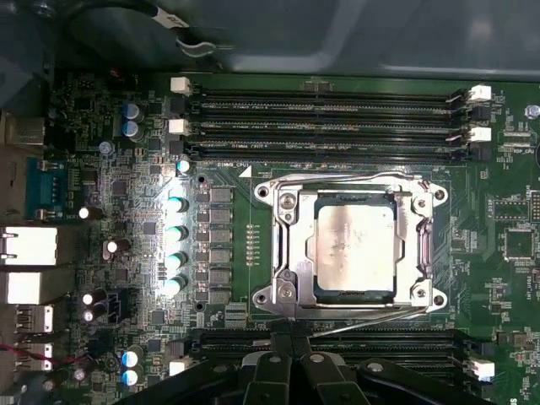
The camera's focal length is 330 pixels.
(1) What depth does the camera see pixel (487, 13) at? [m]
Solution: Depth: 0.126 metres.
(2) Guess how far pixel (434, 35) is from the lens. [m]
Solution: About 0.142 metres from the camera.
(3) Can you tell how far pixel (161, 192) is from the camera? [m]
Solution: About 0.176 metres from the camera.
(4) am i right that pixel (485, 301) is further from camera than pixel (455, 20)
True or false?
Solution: true
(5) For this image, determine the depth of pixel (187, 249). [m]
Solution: Pixel (187, 249) sits about 0.176 metres away.
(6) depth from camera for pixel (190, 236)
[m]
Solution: About 0.176 metres.
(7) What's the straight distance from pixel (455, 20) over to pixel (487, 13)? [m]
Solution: That's roughly 0.011 metres.
